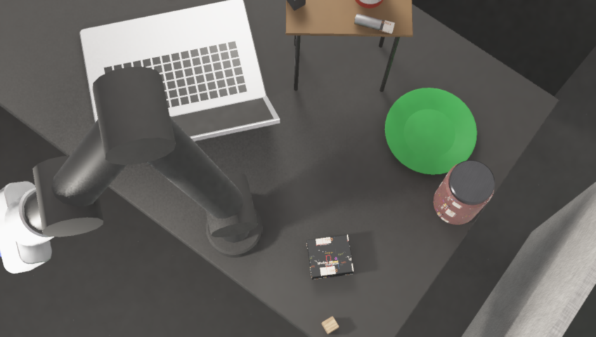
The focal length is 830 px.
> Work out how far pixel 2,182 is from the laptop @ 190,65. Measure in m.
0.96 metres.
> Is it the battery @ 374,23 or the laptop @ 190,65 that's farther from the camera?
The laptop.
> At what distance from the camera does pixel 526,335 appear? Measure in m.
1.43 metres.
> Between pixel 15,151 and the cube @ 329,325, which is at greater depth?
Pixel 15,151.
